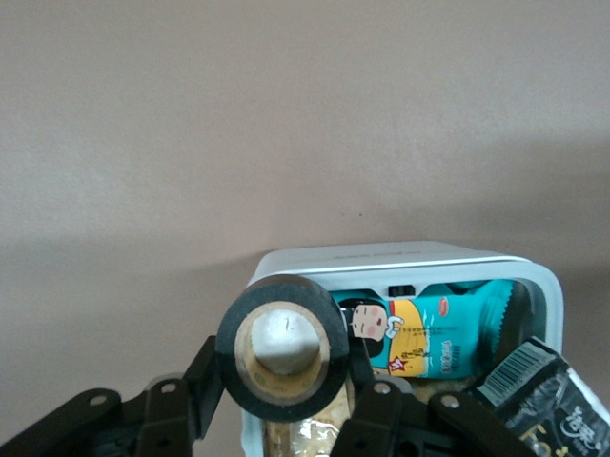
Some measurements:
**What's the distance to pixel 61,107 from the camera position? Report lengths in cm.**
Approx. 25.6 cm.

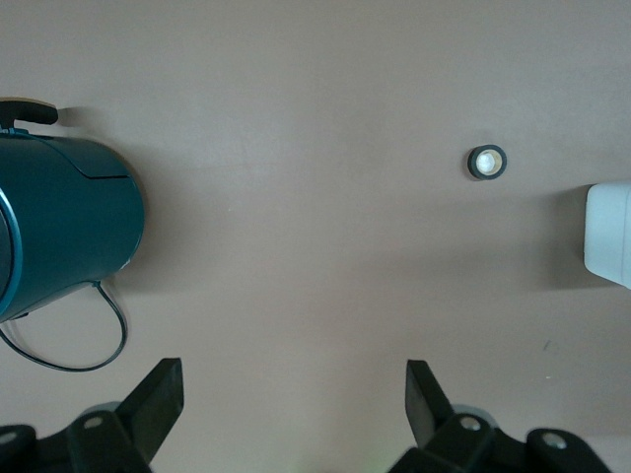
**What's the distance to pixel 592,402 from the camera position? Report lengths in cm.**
Approx. 64.6 cm.

